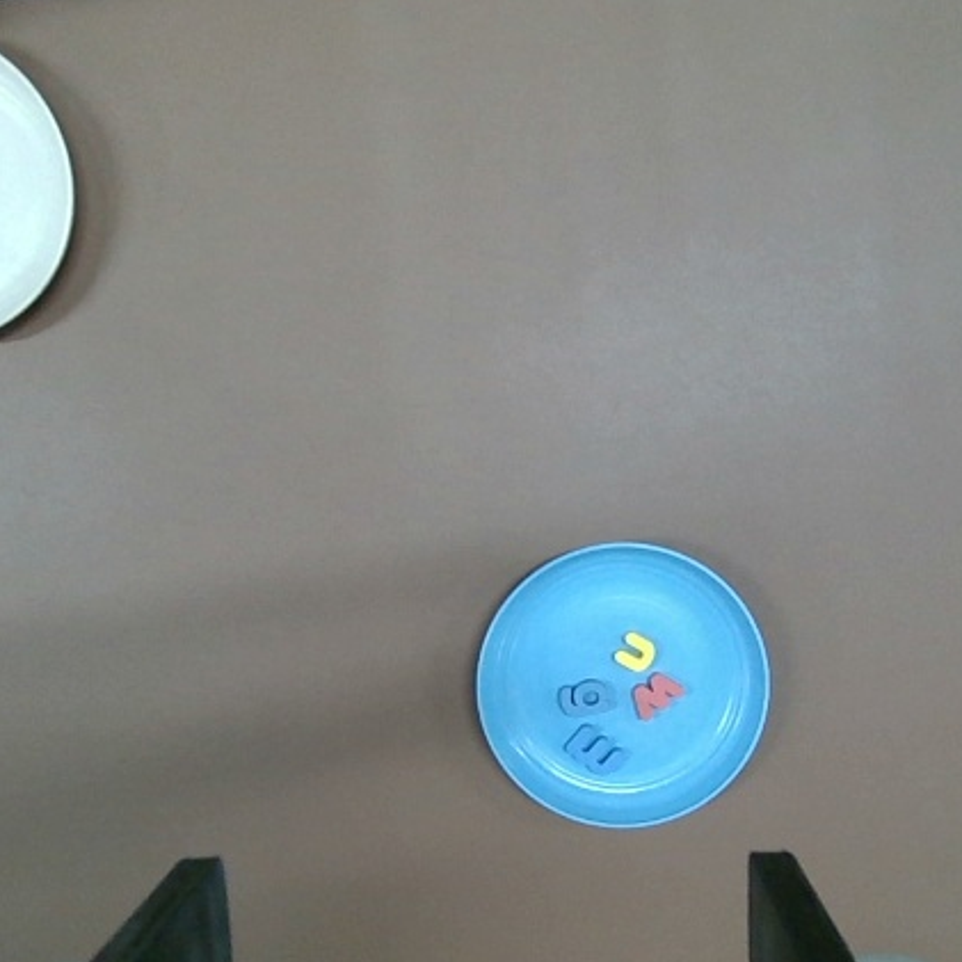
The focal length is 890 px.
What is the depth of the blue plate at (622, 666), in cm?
60.5
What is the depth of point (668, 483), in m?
0.60
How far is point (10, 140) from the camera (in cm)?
57.9
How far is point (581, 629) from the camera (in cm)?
61.3
